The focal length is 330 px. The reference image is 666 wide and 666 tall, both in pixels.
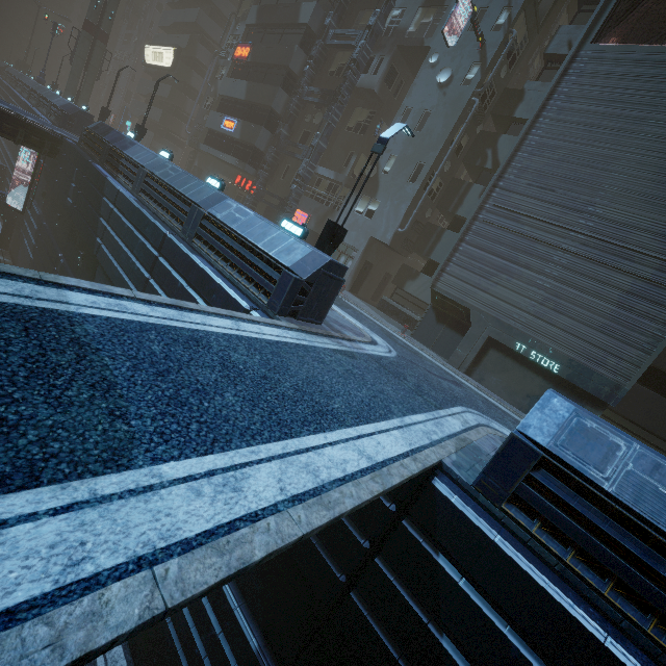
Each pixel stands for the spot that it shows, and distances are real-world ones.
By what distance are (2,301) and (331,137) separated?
27.9 metres

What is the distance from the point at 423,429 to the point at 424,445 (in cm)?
69

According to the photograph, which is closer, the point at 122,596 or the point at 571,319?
the point at 122,596

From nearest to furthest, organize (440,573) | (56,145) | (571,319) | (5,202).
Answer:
(440,573) → (571,319) → (56,145) → (5,202)

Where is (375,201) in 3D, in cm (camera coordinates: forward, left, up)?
(2247, -284, 888)

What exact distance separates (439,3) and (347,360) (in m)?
25.9

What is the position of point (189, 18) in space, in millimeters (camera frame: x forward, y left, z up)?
(40406, 17362, 38197)

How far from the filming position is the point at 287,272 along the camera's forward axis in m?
8.95

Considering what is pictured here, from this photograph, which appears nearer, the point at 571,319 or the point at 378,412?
the point at 378,412

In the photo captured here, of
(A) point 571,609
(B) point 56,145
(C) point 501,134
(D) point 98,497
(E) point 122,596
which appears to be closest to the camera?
(E) point 122,596

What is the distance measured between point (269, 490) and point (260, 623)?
6.92 m

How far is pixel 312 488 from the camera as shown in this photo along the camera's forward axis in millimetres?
3686

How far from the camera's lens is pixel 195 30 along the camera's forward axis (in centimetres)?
4197

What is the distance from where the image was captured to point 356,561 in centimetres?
632

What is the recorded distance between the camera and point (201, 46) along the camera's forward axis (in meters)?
41.1

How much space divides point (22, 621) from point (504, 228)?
1861cm

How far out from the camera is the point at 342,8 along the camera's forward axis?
79.3ft

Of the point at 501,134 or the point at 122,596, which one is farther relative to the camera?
the point at 501,134

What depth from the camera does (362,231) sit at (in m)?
22.6

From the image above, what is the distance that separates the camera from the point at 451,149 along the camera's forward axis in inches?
774

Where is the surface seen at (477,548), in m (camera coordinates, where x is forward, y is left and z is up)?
(5.12, -2.22, -3.32)

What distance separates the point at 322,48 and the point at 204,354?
29.0 m

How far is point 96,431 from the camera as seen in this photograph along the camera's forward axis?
9.54ft
